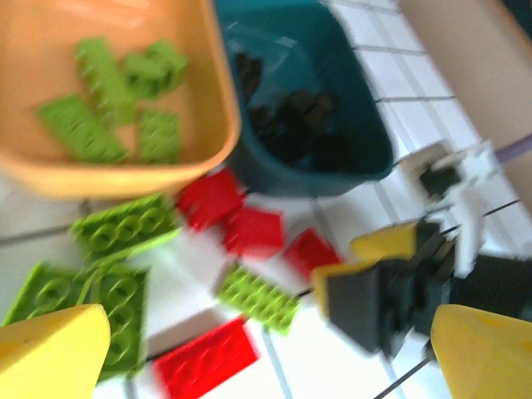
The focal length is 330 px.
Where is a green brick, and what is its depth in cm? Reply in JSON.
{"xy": [258, 298], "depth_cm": 24.8}
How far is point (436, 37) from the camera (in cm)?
64.0
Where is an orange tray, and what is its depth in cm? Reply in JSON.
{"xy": [41, 31], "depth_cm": 27.5}
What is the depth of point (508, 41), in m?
0.55
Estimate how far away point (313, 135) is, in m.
0.33
